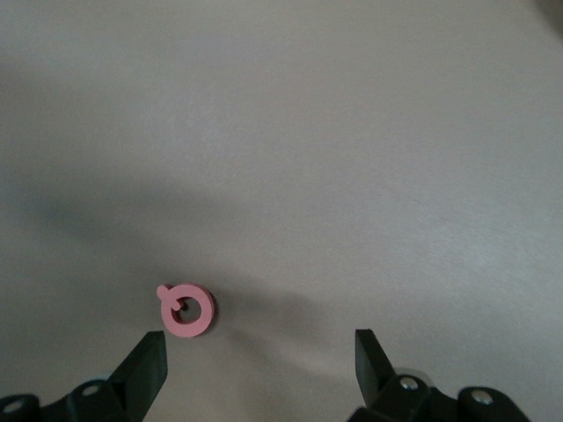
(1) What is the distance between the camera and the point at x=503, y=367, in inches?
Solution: ~8 inches
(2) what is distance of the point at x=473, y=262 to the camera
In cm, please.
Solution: ~21 centimeters
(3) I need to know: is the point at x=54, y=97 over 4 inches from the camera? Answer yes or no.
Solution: yes
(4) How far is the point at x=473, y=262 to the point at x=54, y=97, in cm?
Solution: ~29 centimeters
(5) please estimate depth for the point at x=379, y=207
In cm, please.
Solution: ~22 centimeters
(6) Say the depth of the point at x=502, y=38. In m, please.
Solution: ~0.22 meters
